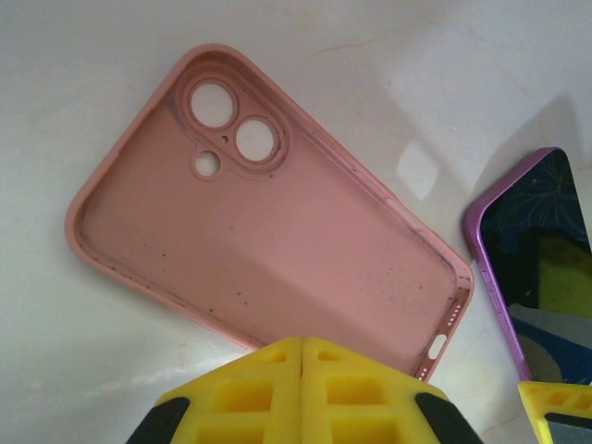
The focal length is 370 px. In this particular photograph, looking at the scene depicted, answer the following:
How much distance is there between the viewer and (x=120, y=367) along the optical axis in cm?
11.1

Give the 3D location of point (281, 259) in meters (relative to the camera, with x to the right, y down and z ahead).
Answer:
(-0.005, 0.013, 0.127)

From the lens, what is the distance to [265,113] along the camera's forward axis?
0.122 metres

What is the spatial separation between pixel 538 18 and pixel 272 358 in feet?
0.675

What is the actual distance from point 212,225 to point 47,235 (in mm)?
45

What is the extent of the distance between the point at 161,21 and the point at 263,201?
0.204 ft

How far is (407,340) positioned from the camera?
15.6 cm

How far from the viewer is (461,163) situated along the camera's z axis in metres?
0.164

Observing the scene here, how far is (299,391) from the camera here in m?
0.065

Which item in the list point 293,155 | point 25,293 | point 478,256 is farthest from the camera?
point 478,256

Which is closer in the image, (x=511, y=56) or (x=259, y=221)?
(x=259, y=221)

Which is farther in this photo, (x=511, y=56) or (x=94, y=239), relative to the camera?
(x=511, y=56)

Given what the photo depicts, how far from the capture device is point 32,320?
0.100 m

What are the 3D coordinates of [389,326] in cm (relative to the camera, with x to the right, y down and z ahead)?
(3.9, 4.4, 15.0)

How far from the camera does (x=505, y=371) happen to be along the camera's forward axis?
7.51 inches

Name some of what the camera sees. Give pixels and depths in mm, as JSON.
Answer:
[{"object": "pink phone case", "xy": [269, 240], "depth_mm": 125}]

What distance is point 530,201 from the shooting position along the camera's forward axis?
17.3 centimetres
